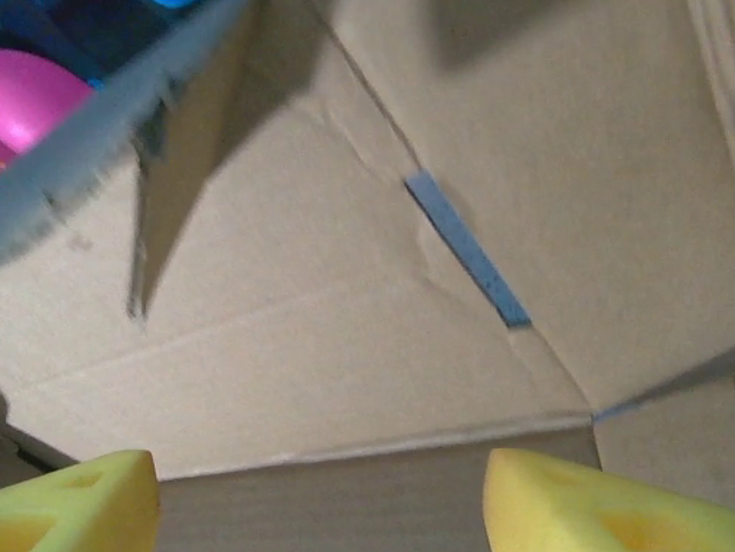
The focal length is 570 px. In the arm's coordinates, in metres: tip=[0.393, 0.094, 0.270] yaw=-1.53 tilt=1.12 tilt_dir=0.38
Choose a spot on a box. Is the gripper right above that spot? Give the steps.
Box: pixel (320, 374)
Spot straight below the gripper: (535, 542)
Offset right in the image ≈ -0.047 m
Offset up in the image ≈ 0.052 m
Image right, in the arm's axes = (cos(yaw), sin(yaw)) = (cos(-1.53), sin(-1.53)) = (0.041, -0.999)
Image up, in the arm's axes = (-sin(yaw), cos(yaw)) = (0.999, 0.041)
Move = offset right · image right + offset up · image up = -0.047 · (0.041, -0.999) + 0.052 · (0.999, 0.041) = (0.050, 0.049) m
Target = tip + move = (0.393, 0.094) + (0.050, 0.049) = (0.443, 0.143) m
Distance to move = √(0.050² + 0.049²) = 0.070 m
Lined up (within 0.02 m)? 0.070 ≥ 0.02, so no
